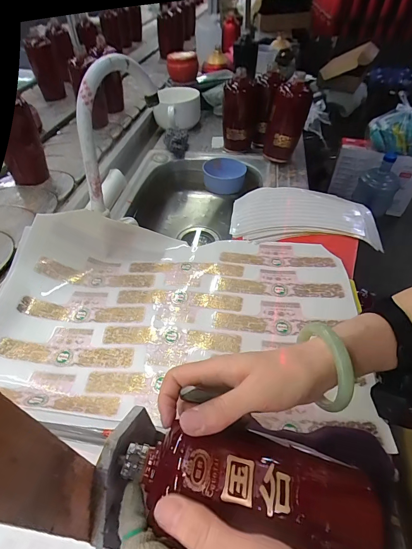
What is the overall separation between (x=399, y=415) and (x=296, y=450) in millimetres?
782

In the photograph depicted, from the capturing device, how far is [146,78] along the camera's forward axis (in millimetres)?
490

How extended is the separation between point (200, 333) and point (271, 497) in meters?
0.239

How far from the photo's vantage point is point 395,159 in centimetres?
172.8

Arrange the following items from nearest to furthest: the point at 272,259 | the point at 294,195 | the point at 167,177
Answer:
the point at 272,259, the point at 294,195, the point at 167,177

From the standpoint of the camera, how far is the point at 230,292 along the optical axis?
475 millimetres

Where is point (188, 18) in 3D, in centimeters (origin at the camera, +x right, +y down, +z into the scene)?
(-8.4, -122.8, 148.0)

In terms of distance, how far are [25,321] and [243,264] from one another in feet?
1.128

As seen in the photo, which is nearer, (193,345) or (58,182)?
(193,345)

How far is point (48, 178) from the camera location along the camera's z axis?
70.2 cm

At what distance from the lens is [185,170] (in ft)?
2.752

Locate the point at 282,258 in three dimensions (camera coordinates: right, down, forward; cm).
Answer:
(13.2, -2.8, 53.3)

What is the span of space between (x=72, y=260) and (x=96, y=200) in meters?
0.109

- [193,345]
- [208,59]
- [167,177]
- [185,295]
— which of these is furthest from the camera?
[208,59]

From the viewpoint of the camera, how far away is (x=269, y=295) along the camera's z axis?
467 mm

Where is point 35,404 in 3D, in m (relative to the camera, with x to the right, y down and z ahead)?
(-0.196, 0.150, 0.356)

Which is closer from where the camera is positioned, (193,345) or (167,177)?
(193,345)

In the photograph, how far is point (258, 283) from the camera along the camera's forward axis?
48.4 centimetres

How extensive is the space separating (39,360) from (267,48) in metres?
1.528

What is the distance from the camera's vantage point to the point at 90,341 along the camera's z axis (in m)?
0.430

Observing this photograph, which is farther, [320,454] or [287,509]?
[320,454]

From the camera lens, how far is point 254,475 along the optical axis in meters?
0.214

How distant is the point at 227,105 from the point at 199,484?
83.5cm
